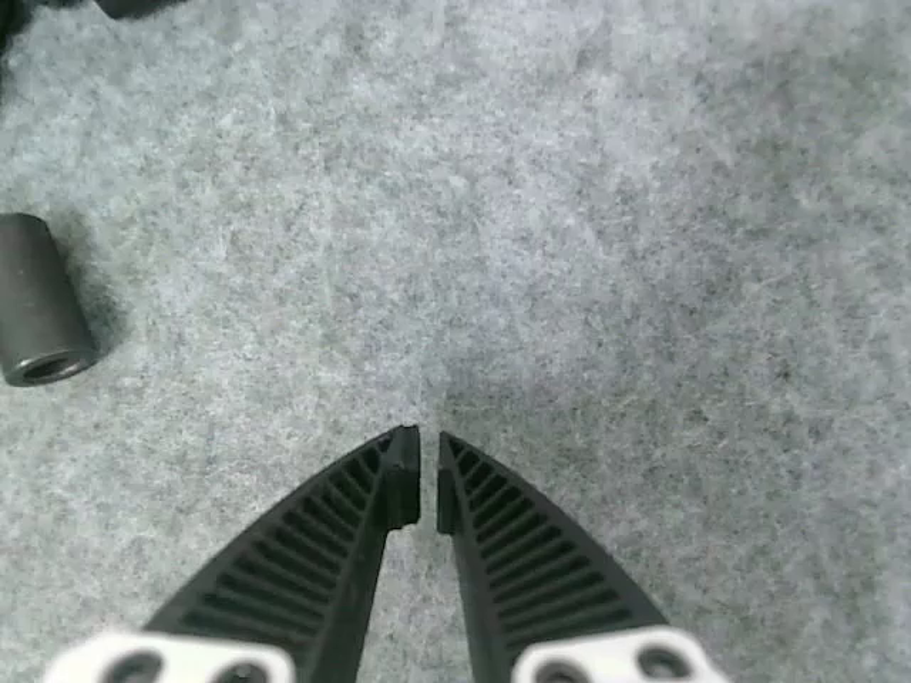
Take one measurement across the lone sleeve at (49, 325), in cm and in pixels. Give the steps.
Actual size ~ 3.5 cm
Edge pixels: (49, 228), (49, 382)
Size in the image = 382 - 228 = 154 px
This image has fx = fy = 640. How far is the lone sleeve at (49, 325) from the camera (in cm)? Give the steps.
Distance from the camera = focal length * actual size / size in the image = 640 * 3.5 / 154 = 14.5 cm
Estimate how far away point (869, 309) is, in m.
0.14
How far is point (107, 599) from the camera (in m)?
0.14
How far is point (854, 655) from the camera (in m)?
0.13
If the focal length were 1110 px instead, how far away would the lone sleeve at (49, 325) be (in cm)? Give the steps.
Distance from the camera = focal length * actual size / size in the image = 1110 * 3.5 / 154 = 25.2 cm
